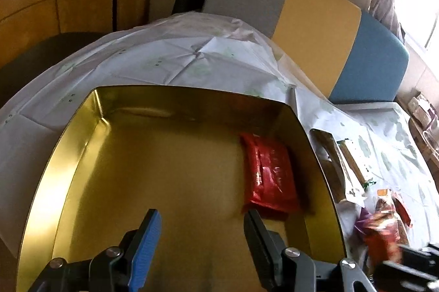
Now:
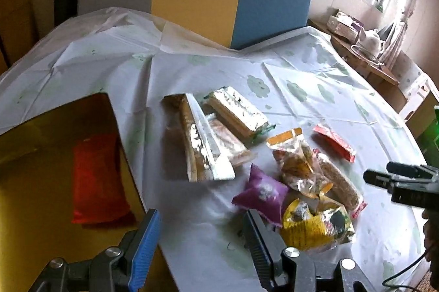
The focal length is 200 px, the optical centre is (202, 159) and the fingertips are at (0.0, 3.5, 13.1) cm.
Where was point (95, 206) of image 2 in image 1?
[273, 196]
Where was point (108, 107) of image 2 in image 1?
[289, 118]
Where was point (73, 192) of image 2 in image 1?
[249, 176]
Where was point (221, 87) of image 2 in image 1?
[347, 138]
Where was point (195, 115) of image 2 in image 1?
[340, 155]
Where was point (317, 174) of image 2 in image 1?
[395, 226]
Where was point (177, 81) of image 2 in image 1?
[316, 119]
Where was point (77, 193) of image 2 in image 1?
[257, 179]
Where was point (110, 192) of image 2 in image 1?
[286, 189]
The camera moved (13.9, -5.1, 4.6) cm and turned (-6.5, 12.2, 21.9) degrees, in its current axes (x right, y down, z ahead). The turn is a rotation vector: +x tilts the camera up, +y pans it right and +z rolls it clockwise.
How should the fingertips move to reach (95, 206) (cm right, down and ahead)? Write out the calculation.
Match in image 1: (273, 196)
Lens distortion: too large to triangulate
Estimated depth ~ 16.8 cm
Right of the camera ~ -10.1 cm
Down from the camera ~ 4.5 cm
Offset = (right, down, depth) - fingertips = (-10.1, 4.5, 16.8) - (0.0, 3.5, 13.1) = (-10.1, 1.0, 3.7) cm
Between the fingers? no
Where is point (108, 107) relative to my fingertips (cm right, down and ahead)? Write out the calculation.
Match in image 1: (289, 118)
Lens distortion: too large to triangulate
Estimated depth ~ 21.0 cm
Right of the camera ~ -10.9 cm
Down from the camera ~ -6.1 cm
Offset = (right, down, depth) - fingertips = (-10.9, -6.1, 21.0) - (0.0, 3.5, 13.1) = (-10.9, -9.6, 7.9) cm
Between the fingers? no
